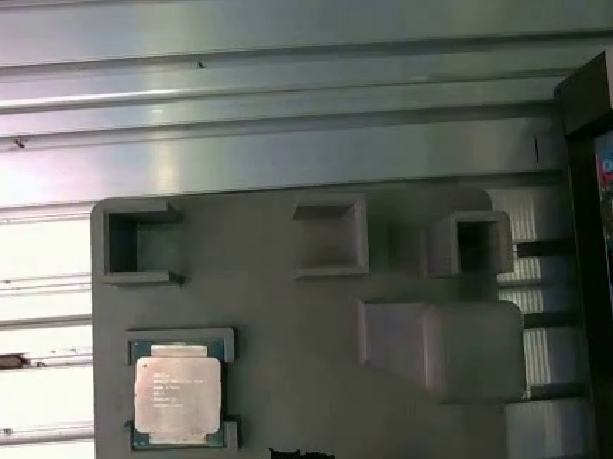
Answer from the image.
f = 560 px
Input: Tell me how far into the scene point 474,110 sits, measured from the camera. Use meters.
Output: 0.327 m
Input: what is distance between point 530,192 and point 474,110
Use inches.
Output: 2.2 in
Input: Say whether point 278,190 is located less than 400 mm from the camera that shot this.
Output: yep
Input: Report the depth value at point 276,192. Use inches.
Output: 12.3 in
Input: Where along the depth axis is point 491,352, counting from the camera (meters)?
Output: 0.162 m
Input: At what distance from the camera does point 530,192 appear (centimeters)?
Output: 32.3 cm
